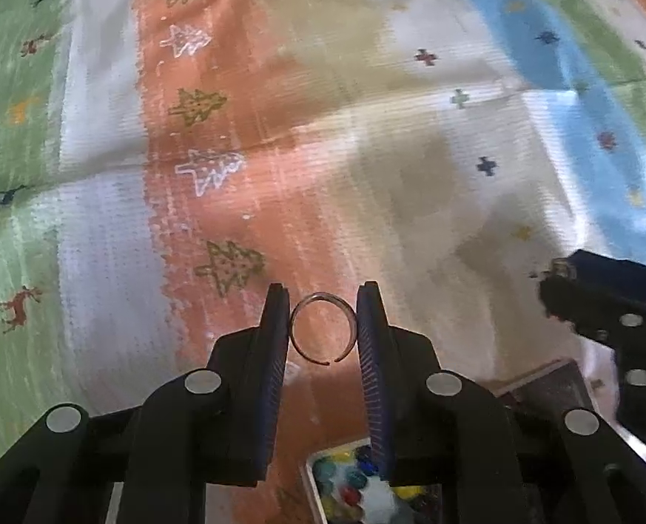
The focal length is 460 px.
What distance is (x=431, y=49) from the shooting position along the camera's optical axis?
0.345m

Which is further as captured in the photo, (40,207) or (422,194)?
(422,194)

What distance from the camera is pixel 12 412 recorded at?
211 millimetres

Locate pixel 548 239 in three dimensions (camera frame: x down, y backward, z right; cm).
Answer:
(-1.1, -28.6, 15.5)

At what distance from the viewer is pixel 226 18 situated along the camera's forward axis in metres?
0.337

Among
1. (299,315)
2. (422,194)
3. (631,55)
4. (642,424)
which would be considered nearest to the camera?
(642,424)

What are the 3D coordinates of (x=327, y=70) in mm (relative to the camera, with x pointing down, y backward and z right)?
(-144, -322, 3)

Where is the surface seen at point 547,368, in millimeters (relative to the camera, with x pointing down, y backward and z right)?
(55, -197, 107)

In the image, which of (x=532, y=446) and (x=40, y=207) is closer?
(x=532, y=446)

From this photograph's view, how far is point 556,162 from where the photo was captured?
31.6cm

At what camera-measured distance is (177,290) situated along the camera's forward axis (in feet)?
0.835

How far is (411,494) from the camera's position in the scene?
218 mm

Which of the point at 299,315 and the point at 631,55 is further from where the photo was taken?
the point at 631,55

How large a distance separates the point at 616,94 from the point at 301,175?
32.7 centimetres

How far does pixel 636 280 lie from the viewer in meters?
0.147

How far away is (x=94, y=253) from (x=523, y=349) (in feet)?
0.887

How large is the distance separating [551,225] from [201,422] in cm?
28.7

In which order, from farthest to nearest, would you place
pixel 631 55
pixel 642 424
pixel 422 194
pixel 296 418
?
1. pixel 631 55
2. pixel 422 194
3. pixel 296 418
4. pixel 642 424

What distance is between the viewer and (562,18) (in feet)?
1.292

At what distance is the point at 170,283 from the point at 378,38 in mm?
253

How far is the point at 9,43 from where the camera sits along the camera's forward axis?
30.4 cm

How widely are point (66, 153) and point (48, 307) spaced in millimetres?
110

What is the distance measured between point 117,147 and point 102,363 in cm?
14.7
